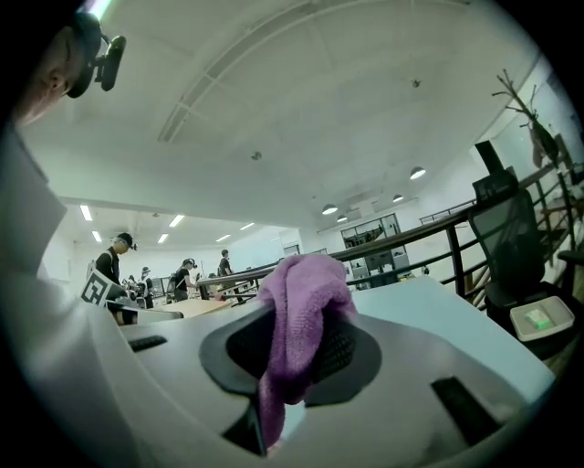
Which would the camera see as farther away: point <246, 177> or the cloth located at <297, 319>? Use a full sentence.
From the camera's viewpoint, the farther of point <246, 177> and the cloth located at <297, 319> is point <246, 177>.
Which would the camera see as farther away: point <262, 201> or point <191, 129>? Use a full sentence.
From the camera's viewpoint, the farther of point <262, 201> and point <191, 129> is point <262, 201>.
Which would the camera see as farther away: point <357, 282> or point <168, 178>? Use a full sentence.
From the camera's viewpoint, the farther of point <357, 282> and point <168, 178> is point <168, 178>.
